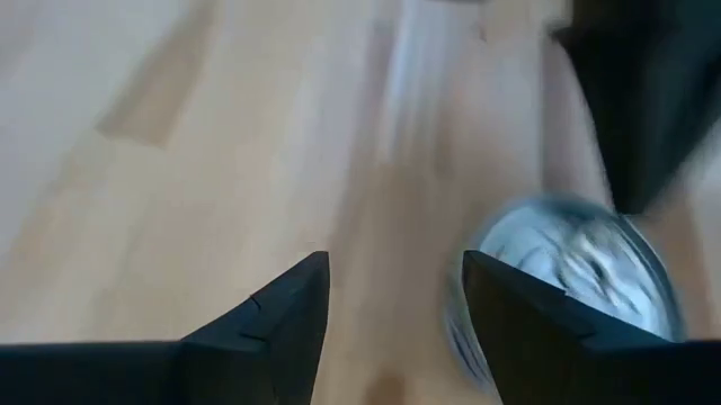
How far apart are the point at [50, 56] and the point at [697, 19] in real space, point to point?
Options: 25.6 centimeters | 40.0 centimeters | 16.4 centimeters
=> 25.6 centimeters
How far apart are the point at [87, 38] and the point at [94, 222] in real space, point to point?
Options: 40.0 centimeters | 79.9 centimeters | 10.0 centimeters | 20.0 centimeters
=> 10.0 centimeters
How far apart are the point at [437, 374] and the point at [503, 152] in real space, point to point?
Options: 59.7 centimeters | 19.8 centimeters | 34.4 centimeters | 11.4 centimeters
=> 11.4 centimeters
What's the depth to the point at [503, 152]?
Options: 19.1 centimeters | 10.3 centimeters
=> 19.1 centimeters
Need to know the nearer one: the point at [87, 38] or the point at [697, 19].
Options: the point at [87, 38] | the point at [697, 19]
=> the point at [697, 19]
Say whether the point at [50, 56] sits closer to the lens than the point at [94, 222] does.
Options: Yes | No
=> No
